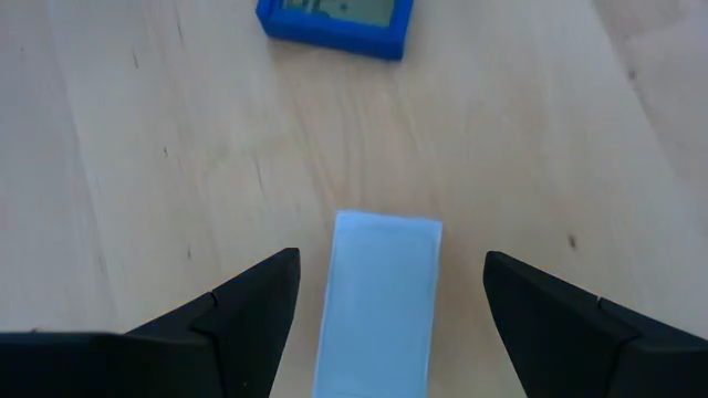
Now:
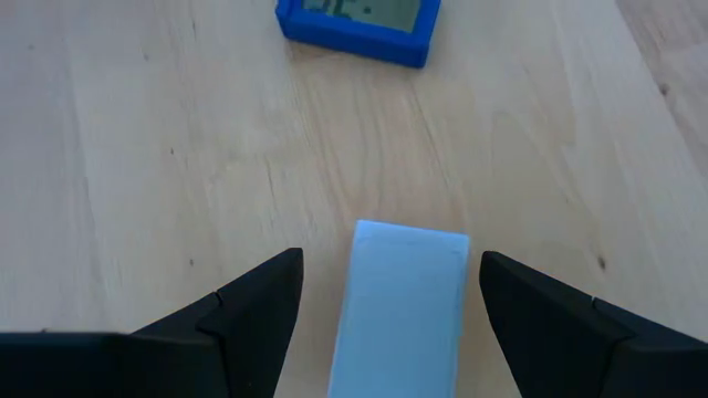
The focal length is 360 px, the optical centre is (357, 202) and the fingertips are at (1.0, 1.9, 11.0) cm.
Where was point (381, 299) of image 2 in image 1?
[360, 284]
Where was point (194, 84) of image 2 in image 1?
[182, 84]
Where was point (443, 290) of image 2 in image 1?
[417, 275]
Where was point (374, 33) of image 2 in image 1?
[351, 30]
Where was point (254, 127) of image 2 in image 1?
[242, 124]
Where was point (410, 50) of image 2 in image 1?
[387, 44]
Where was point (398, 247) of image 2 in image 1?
[375, 236]
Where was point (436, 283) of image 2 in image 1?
[411, 271]
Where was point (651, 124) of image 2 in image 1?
[619, 109]
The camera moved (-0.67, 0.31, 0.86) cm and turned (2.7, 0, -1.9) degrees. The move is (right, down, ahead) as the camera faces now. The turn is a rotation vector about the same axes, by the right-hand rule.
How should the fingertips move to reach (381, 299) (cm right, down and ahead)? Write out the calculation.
Match in image 1: (360, 284)
Lens distortion: small
Corrected for the turn = (360, 284) rotated by (-2.7, 0, 1.9) degrees = (357, 302)
Parallax in x = 357 − 381 = -24 px
Pixels from centre = 357 − 357 = 0 px
Depth = (focal length × move right − pixels from centre × move ahead) / parallax = (360 × (-0.67) − 0 × 0.86) / (-24) = (-241.2 − 0) / (-24) = -241.2 / (-24) = 10.0 cm
Right of the camera = (x − centre x) × depth / focal length = (381 − 357) × 10.0 / 360 = 0.7 cm
Down from the camera = (y − centre y) × depth / focal length = (299 − 202) × 10.0 / 360 = 2.7 cm
From the fingertips = (right, down, depth) − fingertips = (0.7, 2.7, 10.0) − (1.0, 1.9, 11.0) = (-0.3, 0.8, -1.0) cm
Between the fingers? yes
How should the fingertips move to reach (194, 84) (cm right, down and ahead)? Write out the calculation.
Match in image 1: (182, 84)
Lens distortion: small
Corrected for the turn = (182, 84) rotated by (-2.7, 0, 1.9) degrees = (188, 97)
Parallax in y = 97 − 84 = 13 px
Pixels from centre = 97 − 202 = -105 px
Depth = (focal length × move down − pixels from centre × move ahead) / parallax = (360 × 0.31 − (-105) × 0.86) / 13 = (111.6 − (-90.3)) / 13 = 201.9 / 13 = 15.5 cm
Right of the camera = (x − centre x) × depth / focal length = (194 − 357) × 15.5 / 360 = -7.0 cm
Down from the camera = (y − centre y) × depth / focal length = (84 − 202) × 15.5 / 360 = -5.1 cm
From the fingertips = (right, down, depth) − fingertips = (-7.0, -5.1, 15.5) − (1.0, 1.9, 11.0) = (-8.0, -7.0, 4.5) cm
Between the fingers? no
